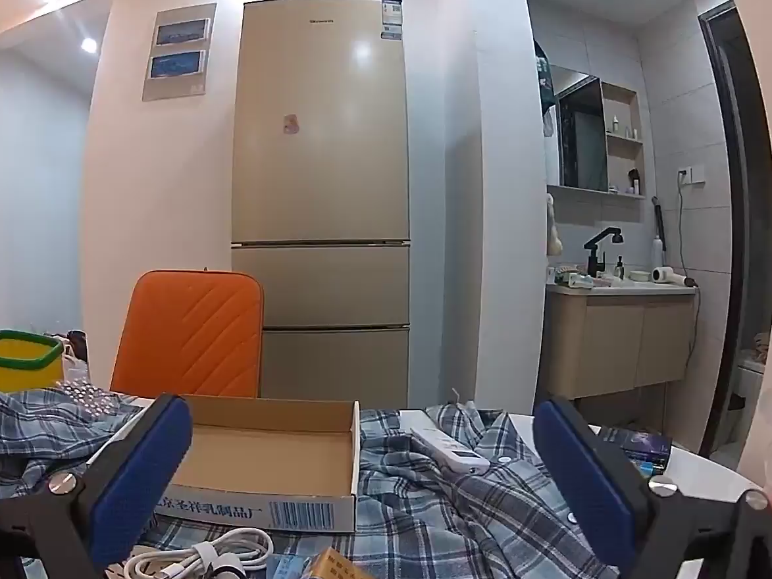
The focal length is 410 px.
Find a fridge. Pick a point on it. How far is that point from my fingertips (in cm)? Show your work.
Where the fingertips would meet: pixel (363, 392), depth ≈ 12.9 cm
Fridge: pixel (319, 118), depth ≈ 111.9 cm
Ahead = object depth - fingertip depth = 111.9 - 12.9 = 99.0 cm
Right of the fingertips ≈ -12.0 cm
Down from the fingertips ≈ -51.2 cm
Straight-line distance = sqrt(ahead^2 + right^2 + down^2) = sqrt(99.0^2 + (-12.0)^2 + (-51.2)^2) = 112.1 cm
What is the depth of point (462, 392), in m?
1.428
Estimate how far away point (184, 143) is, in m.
1.590
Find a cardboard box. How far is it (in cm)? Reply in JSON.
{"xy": [264, 462], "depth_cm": 37.9}
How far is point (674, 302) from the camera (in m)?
1.296
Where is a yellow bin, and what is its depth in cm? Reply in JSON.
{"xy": [19, 362], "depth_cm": 38.1}
